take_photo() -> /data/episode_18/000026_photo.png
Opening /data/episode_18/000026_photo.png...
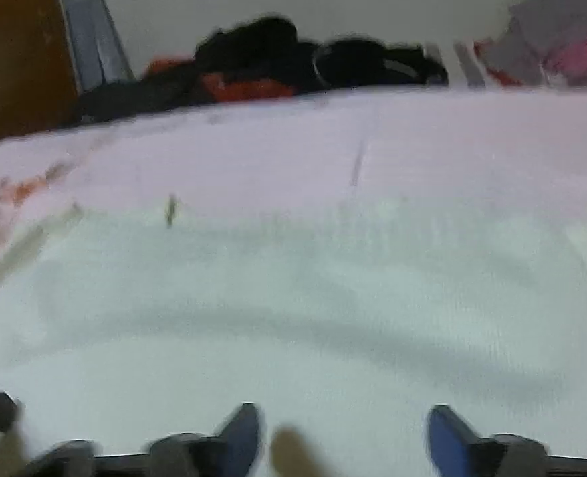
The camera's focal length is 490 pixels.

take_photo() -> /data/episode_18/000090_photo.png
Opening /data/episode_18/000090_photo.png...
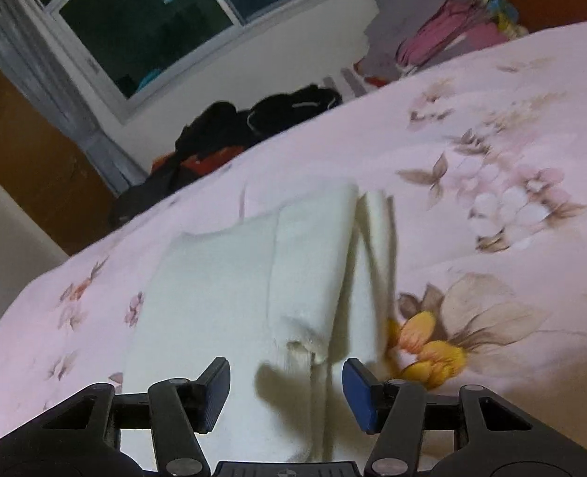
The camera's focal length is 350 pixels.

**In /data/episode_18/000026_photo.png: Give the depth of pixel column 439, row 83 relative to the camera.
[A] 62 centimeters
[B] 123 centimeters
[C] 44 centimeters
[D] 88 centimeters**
[B] 123 centimeters

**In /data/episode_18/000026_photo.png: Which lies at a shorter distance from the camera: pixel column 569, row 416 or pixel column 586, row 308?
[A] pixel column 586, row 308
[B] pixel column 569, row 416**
[B] pixel column 569, row 416

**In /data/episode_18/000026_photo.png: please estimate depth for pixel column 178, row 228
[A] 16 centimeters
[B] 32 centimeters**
[B] 32 centimeters

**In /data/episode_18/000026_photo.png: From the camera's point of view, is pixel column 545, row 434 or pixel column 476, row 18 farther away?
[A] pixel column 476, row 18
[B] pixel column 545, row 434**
[A] pixel column 476, row 18

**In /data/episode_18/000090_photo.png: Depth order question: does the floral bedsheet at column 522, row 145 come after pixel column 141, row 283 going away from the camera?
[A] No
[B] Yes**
[A] No

